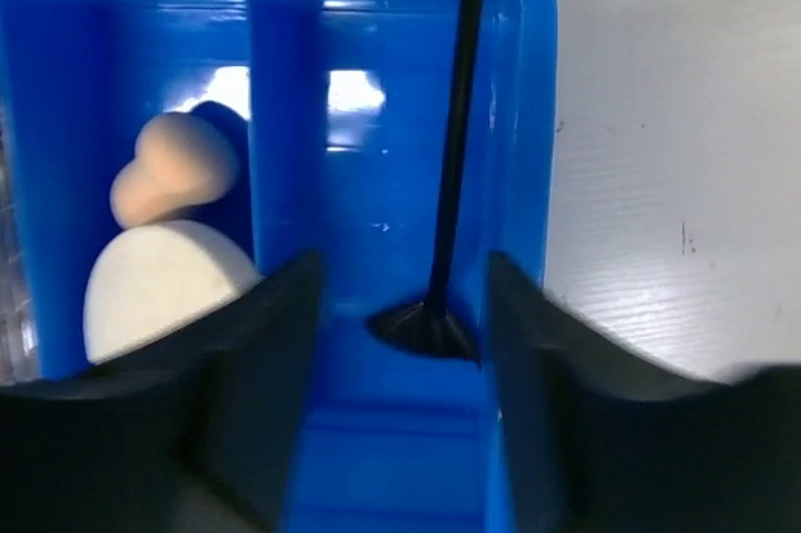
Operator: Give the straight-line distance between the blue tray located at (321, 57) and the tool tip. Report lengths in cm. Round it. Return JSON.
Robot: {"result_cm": 12}
